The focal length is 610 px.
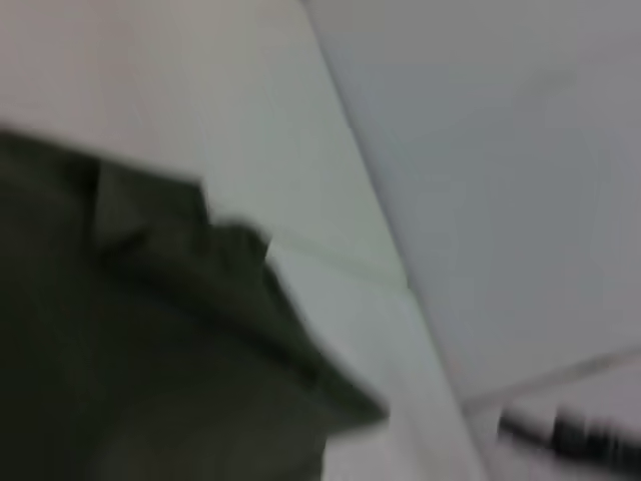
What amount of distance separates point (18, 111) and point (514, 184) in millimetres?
678

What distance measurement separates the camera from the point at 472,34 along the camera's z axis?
0.930 m

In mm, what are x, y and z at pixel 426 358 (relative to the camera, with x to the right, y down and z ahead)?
(150, 152, 816)

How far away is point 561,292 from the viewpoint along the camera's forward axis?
2.634ft

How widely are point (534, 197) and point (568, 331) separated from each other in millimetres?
184

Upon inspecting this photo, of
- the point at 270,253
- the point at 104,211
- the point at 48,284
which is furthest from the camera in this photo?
the point at 270,253

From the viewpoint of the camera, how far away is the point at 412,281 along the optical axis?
0.905 metres

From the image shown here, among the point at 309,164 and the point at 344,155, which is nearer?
the point at 309,164

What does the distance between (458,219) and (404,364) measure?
260 mm

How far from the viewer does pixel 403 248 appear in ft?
3.026

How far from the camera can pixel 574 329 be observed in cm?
78.8

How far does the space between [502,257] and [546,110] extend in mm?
213

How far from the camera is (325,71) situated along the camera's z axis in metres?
1.013

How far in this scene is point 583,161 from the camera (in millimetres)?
819

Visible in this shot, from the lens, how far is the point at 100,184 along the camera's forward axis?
1.239 ft

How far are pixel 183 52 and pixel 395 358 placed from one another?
0.404 meters

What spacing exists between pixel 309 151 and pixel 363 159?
23.1cm

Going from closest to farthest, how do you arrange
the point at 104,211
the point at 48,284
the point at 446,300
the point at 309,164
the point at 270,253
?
the point at 48,284 → the point at 104,211 → the point at 270,253 → the point at 309,164 → the point at 446,300

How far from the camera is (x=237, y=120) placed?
0.613 meters

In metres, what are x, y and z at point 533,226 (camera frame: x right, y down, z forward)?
(0.299, -0.024, 0.835)

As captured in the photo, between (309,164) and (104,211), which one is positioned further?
(309,164)

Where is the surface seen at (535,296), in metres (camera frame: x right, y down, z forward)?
(0.296, 0.069, 0.818)

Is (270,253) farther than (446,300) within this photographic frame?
No
